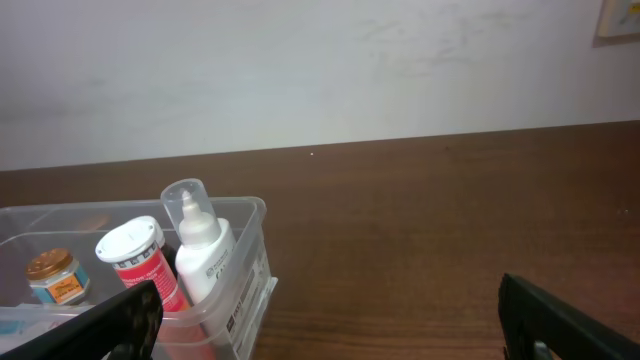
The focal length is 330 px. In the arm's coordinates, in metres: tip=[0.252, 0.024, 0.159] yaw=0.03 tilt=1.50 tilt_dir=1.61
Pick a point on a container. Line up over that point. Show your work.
Container: at (70, 226)
Going straight down, the gripper lands: below the picture
Offset right in the picture ≈ -0.282 m
Offset up in the picture ≈ 0.212 m
Picture right, in the arm's axes = (cos(yaw), sin(yaw)) = (cos(0.03), sin(0.03)) = (1.000, 0.030)
Picture up, in the arm's axes = (-sin(yaw), cos(yaw)) = (-0.030, 1.000)
Move = offset right × picture right + offset up × picture up = -0.282 × (1.000, 0.030) + 0.212 × (-0.030, 1.000) = (-0.288, 0.204) m
Target = tip + move = (0.252, 0.024) + (-0.288, 0.204) = (-0.036, 0.228) m
Distance to move = √((-0.288)² + 0.204²) = 0.353 m
Lined up before moving (within 0.02 m)? 0.353 ≥ 0.02, so no
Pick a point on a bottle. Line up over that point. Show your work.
Bottle: at (205, 231)
Going straight down, the gripper lands: below the picture
Offset right in the picture ≈ -0.094 m
Offset up in the picture ≈ 0.128 m
Picture right, in the arm's axes = (cos(yaw), sin(yaw)) = (cos(0.03), sin(0.03)) = (1.000, 0.030)
Picture up, in the arm's axes = (-sin(yaw), cos(yaw)) = (-0.030, 1.000)
Move = offset right × picture right + offset up × picture up = -0.094 × (1.000, 0.030) + 0.128 × (-0.030, 1.000) = (-0.098, 0.125) m
Target = tip + move = (0.252, 0.024) + (-0.098, 0.125) = (0.154, 0.149) m
Distance to move = √((-0.098)² + 0.125²) = 0.159 m
Lined up before moving (within 0.02 m)? 0.159 ≥ 0.02, so no
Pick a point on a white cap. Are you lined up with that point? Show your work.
White cap: at (127, 240)
Going straight down, the gripper lands: below the picture
Offset right in the picture ≈ -0.123 m
Offset up in the picture ≈ 0.089 m
Picture right, in the arm's axes = (cos(yaw), sin(yaw)) = (cos(0.03), sin(0.03)) = (1.000, 0.030)
Picture up, in the arm's axes = (-sin(yaw), cos(yaw)) = (-0.030, 1.000)
Move = offset right × picture right + offset up × picture up = -0.123 × (1.000, 0.030) + 0.089 × (-0.030, 1.000) = (-0.126, 0.085) m
Target = tip + move = (0.252, 0.024) + (-0.126, 0.085) = (0.126, 0.109) m
Distance to move = √((-0.126)² + 0.085²) = 0.152 m
Lined up (within 0.02 m)? 0.152 ≥ 0.02, so no
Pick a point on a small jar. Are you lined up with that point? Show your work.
Small jar: at (56, 275)
Going straight down, the gripper lands: below the picture
Offset right in the picture ≈ -0.293 m
Offset up in the picture ≈ 0.178 m
Picture right, in the arm's axes = (cos(yaw), sin(yaw)) = (cos(0.03), sin(0.03)) = (1.000, 0.030)
Picture up, in the arm's axes = (-sin(yaw), cos(yaw)) = (-0.030, 1.000)
Move = offset right × picture right + offset up × picture up = -0.293 × (1.000, 0.030) + 0.178 × (-0.030, 1.000) = (-0.298, 0.169) m
Target = tip + move = (0.252, 0.024) + (-0.298, 0.169) = (-0.046, 0.193) m
Distance to move = √((-0.298)² + 0.169²) = 0.343 m
Lined up (within 0.02 m)? 0.343 ≥ 0.02, so no
